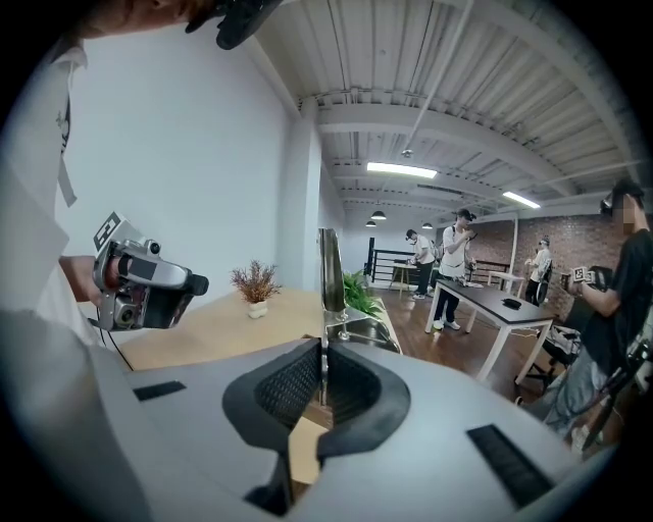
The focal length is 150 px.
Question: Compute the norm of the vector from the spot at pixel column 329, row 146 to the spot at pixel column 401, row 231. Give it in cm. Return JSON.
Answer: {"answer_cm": 363.7}

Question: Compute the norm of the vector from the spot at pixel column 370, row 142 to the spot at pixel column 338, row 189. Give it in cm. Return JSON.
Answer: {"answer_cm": 246.3}

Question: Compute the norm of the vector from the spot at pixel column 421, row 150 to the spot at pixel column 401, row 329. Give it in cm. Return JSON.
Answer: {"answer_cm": 311.3}

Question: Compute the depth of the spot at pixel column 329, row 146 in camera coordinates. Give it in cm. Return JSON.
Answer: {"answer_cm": 254.6}

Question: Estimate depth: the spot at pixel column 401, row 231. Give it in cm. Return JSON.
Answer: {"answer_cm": 486.5}

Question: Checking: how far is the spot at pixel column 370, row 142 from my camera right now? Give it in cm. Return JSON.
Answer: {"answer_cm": 226.5}

